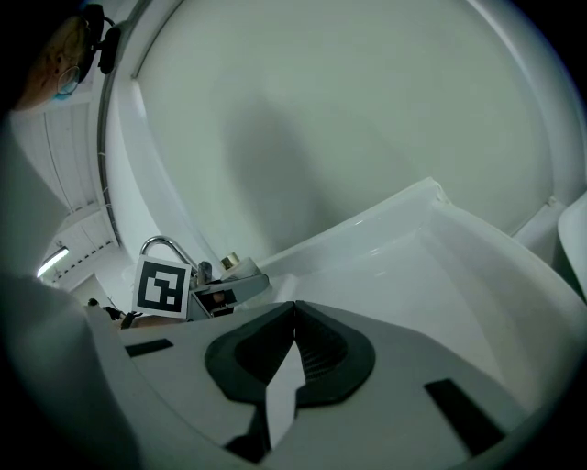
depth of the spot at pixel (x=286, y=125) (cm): 30.0
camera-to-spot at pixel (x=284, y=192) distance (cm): 37.6
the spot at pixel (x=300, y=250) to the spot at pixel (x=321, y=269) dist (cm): 5.3
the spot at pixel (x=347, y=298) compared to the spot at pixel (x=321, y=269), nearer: spot at pixel (x=347, y=298)
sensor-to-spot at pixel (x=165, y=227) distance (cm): 47.7
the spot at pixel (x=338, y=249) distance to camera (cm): 22.8
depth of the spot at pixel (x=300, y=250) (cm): 25.9
